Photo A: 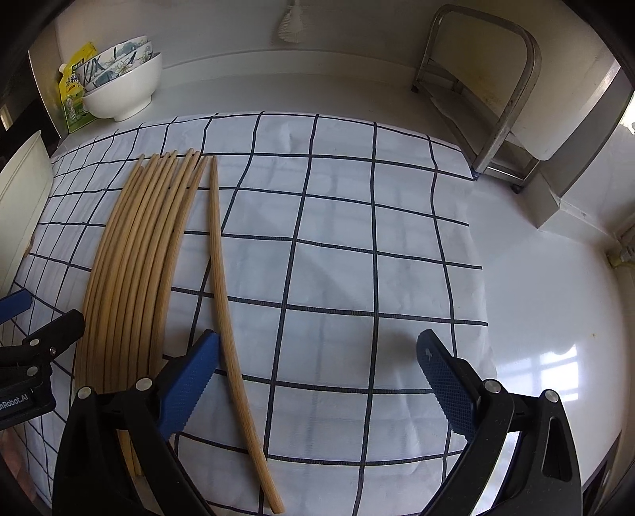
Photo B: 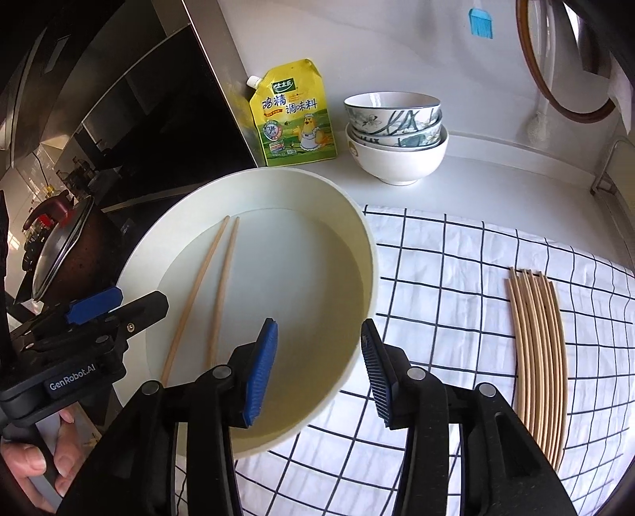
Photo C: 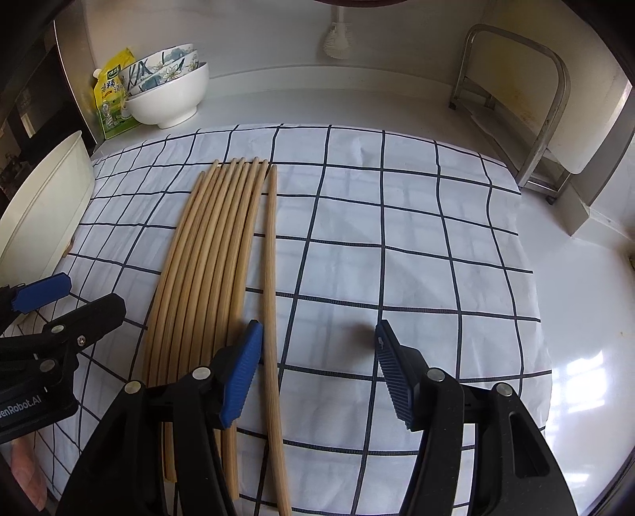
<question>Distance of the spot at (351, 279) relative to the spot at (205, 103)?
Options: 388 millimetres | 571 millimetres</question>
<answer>388 millimetres</answer>
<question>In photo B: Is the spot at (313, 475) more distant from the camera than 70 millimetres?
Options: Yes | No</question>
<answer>Yes</answer>
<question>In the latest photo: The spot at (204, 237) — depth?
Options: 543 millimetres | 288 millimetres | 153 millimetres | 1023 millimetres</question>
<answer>153 millimetres</answer>
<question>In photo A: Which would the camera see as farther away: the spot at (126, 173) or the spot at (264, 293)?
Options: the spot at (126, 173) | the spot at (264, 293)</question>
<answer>the spot at (126, 173)</answer>
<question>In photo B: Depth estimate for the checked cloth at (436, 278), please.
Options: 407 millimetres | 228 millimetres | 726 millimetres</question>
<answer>228 millimetres</answer>
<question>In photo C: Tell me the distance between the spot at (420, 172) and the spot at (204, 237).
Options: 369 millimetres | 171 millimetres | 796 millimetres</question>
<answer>171 millimetres</answer>
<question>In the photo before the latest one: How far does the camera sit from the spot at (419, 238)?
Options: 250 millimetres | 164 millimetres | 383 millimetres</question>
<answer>250 millimetres</answer>
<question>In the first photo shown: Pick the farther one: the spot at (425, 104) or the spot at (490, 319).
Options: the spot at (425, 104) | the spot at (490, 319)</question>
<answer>the spot at (425, 104)</answer>
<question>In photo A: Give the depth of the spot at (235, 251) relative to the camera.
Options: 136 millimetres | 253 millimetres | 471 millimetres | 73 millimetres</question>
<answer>136 millimetres</answer>
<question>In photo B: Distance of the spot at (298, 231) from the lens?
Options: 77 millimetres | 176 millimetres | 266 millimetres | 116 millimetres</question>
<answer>266 millimetres</answer>
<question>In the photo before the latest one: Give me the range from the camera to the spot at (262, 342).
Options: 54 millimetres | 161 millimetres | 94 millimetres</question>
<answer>94 millimetres</answer>
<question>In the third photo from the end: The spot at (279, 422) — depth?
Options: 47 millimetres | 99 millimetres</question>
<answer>99 millimetres</answer>
